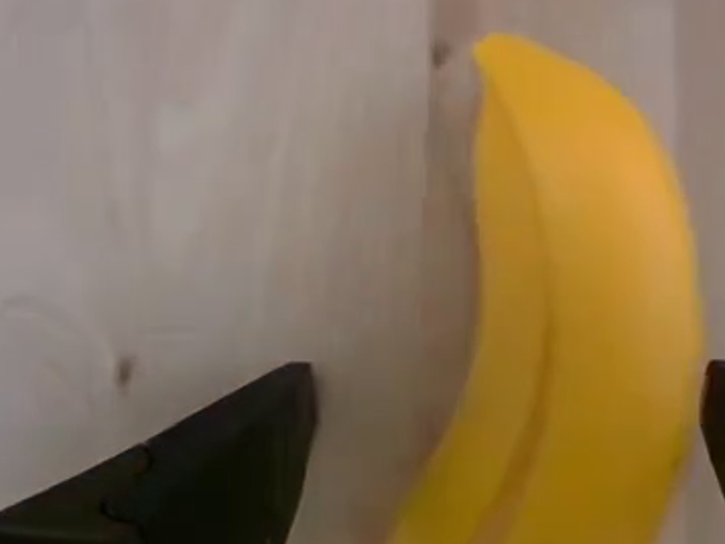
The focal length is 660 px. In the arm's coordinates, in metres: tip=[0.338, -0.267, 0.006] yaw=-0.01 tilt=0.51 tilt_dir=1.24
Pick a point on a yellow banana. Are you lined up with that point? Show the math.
Yellow banana: at (563, 344)
Spot straight below the gripper: (489, 391)
Gap right in the image ≈ 0.004 m
Gap up in the image ≈ 0.007 m
Image right, in the arm's axes = (cos(yaw), sin(yaw)) = (cos(-0.01), sin(-0.01)) = (1.000, -0.010)
Image up, in the arm's axes = (-sin(yaw), cos(yaw)) = (0.010, 1.000)
Move = gap right × image right + gap up × image up = 0.004 × (1.000, -0.010) + 0.007 × (0.010, 1.000) = (0.004, 0.007) m
Goal = tip + move = (0.338, -0.267) + (0.004, 0.007) = (0.342, -0.260) m
Distance to move = √(0.004² + 0.007²) = 0.008 m
Lined up (within 0.02 m)? 0.008 < 0.02, so yes
